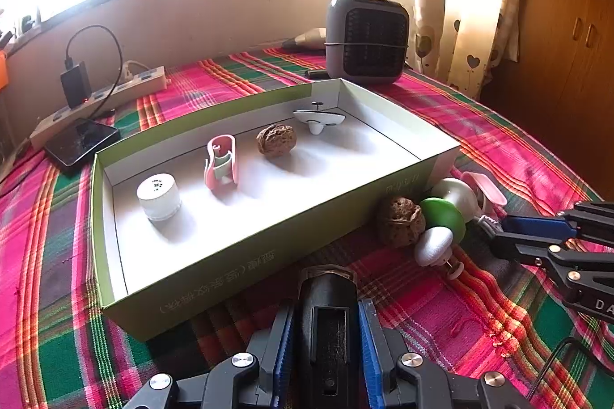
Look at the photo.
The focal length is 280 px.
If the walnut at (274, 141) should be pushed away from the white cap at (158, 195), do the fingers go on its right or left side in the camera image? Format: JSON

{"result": "left"}

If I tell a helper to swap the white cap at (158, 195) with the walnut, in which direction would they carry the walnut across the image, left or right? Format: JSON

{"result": "left"}

